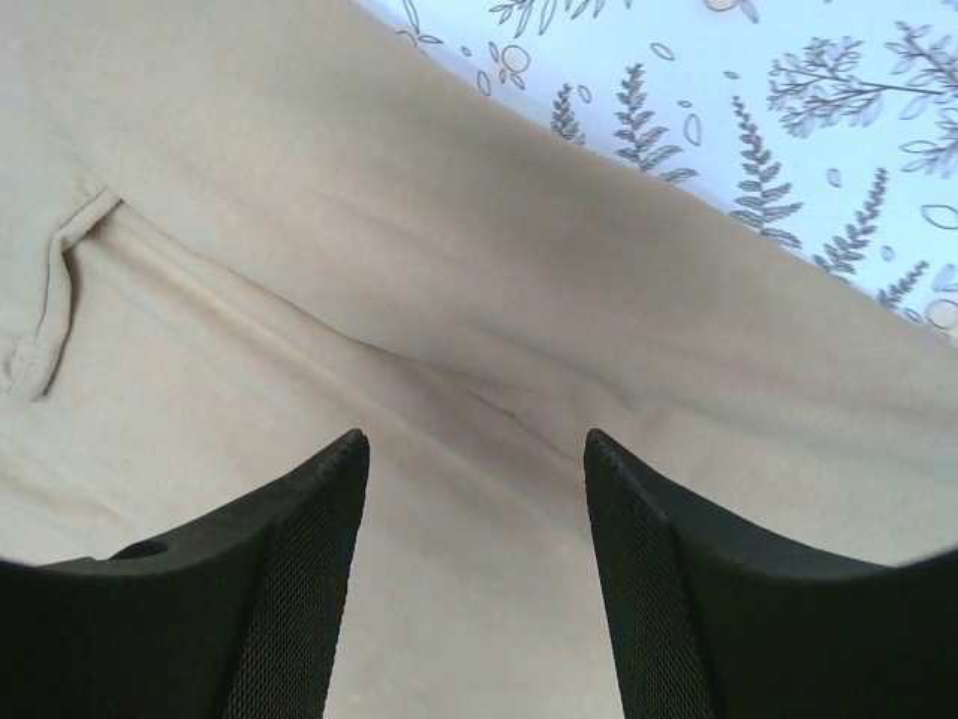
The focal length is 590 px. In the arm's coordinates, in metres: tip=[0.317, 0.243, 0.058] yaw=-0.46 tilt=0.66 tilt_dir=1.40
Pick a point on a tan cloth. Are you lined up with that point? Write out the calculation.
Tan cloth: pixel (348, 246)
Going straight down, the gripper lands at: (504, 392)
Offset right in the image: about -0.052 m
Offset up in the image: about 0.046 m
Image right, in the arm's axes = (cos(yaw), sin(yaw)) = (cos(-0.46), sin(-0.46)) = (0.896, -0.444)
Image up, in the arm's axes = (-sin(yaw), cos(yaw)) = (0.444, 0.896)
Move = offset right * image right + offset up * image up = -0.052 * (0.896, -0.444) + 0.046 * (0.444, 0.896) = (-0.026, 0.064) m
Target = tip + move = (0.317, 0.243) + (-0.026, 0.064) = (0.291, 0.307) m
Distance to move = sqrt((-0.026)^2 + 0.064^2) = 0.069 m
Lined up (within 0.02 m)? 0.069 >= 0.02, so no
